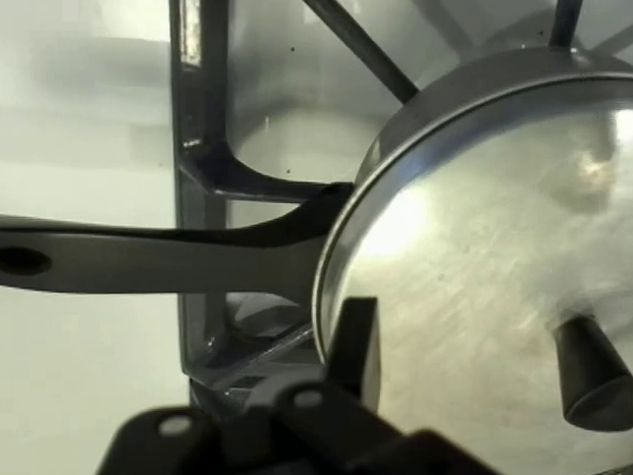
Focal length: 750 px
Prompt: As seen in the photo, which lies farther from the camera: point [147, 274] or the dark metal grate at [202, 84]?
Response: The dark metal grate at [202, 84].

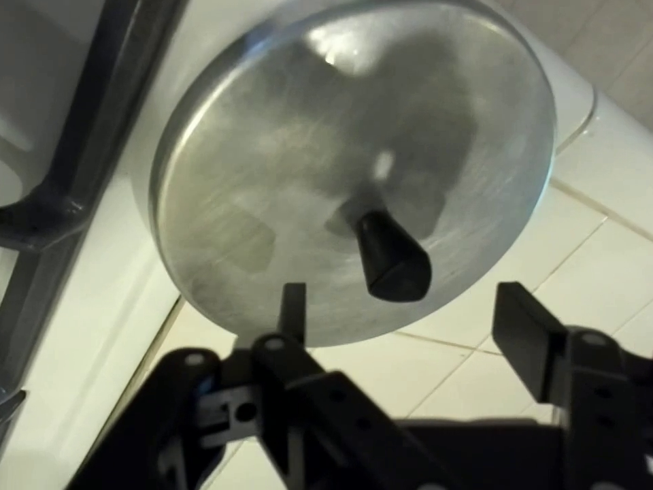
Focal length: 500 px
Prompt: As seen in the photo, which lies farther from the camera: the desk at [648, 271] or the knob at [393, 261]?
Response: The desk.

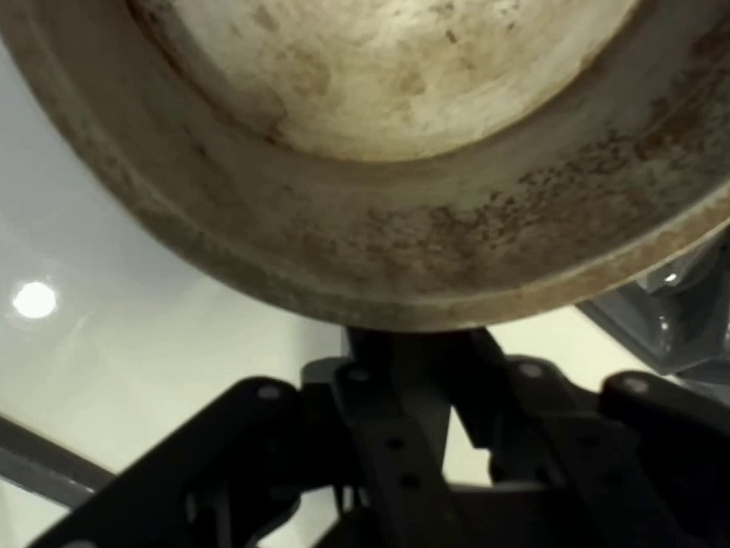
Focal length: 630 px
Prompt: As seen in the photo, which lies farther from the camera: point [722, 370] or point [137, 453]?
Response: Point [722, 370].

